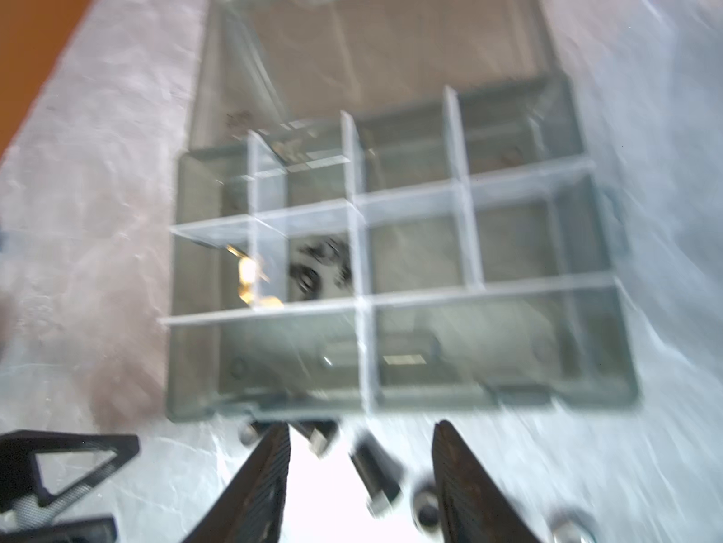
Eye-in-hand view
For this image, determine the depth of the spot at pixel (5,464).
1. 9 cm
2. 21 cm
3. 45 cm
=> 2.
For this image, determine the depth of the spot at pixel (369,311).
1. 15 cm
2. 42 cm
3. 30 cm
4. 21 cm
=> 4.
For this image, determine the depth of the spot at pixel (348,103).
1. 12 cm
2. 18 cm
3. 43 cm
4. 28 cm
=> 4.
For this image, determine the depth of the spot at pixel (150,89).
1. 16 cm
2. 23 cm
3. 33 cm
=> 3.
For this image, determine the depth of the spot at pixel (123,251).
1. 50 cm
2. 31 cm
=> 2.
